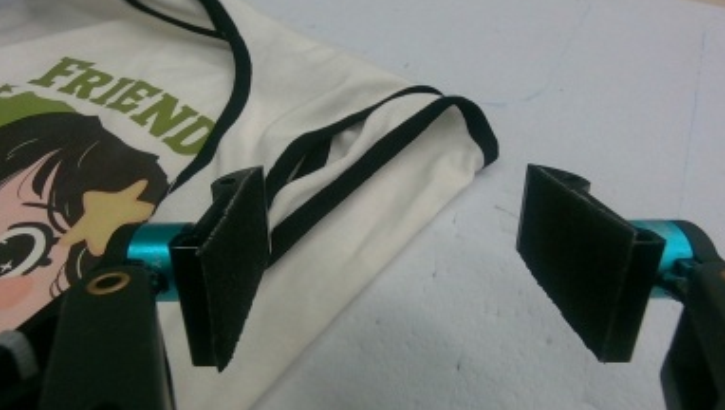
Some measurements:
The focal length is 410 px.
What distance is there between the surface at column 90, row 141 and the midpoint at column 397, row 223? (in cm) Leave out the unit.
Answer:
15.1
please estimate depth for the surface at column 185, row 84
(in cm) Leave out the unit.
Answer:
22.5
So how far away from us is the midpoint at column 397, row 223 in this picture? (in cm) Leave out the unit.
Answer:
16.1
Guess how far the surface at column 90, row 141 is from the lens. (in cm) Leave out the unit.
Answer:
19.1
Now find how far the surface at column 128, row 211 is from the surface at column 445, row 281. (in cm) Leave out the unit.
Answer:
12.8
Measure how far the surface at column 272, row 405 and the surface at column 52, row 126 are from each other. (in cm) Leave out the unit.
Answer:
17.9
